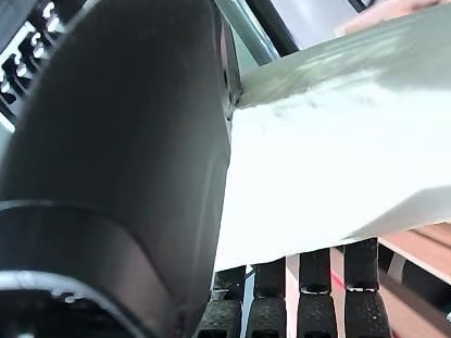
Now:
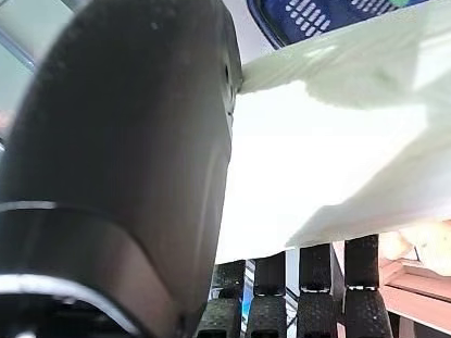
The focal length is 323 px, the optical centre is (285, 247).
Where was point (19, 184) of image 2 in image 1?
on the gripper
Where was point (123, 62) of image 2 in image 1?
on the gripper
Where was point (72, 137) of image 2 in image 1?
on the gripper
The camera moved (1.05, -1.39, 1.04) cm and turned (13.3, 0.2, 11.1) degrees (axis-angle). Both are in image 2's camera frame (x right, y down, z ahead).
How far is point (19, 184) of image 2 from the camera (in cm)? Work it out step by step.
In image 1: it moves with the camera, so can't triangulate
Estimated depth ~ 4.4 cm
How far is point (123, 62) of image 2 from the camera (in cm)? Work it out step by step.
In image 1: it moves with the camera, so can't triangulate
Estimated depth ~ 5.1 cm
